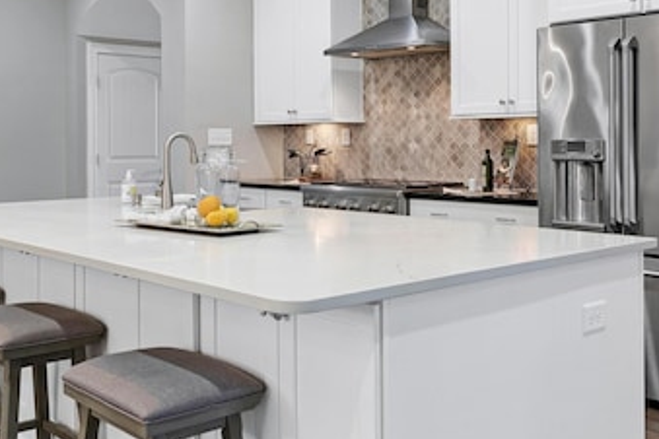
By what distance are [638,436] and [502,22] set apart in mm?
2659

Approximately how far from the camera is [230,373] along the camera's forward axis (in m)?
2.08

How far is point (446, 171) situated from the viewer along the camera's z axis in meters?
5.46

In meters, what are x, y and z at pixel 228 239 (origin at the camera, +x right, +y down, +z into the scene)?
(-0.32, 0.06, 2.62)

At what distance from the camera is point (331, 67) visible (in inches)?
224

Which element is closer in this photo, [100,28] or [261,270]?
[261,270]

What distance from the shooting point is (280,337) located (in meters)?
2.06

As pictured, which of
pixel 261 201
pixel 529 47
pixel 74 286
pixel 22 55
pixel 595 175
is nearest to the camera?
pixel 74 286

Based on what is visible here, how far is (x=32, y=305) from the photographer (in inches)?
114

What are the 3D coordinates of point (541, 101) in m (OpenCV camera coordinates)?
(1.00, -0.56, 3.99)

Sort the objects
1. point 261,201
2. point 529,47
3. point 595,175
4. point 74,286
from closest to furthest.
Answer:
1. point 74,286
2. point 595,175
3. point 529,47
4. point 261,201

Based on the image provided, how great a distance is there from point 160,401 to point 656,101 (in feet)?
8.57

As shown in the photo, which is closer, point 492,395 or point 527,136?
point 492,395

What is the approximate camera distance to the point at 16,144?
699cm

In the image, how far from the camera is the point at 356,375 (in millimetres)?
1861

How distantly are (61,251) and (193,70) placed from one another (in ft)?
12.1

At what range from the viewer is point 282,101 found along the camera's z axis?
5998 mm

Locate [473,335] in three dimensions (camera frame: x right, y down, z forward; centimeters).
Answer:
(34, 27, 205)

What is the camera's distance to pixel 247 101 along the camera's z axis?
621 centimetres

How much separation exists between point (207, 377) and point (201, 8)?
14.2 feet

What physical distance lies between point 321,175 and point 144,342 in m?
3.72

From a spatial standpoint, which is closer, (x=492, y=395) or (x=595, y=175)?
(x=492, y=395)

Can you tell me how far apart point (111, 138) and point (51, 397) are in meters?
4.63
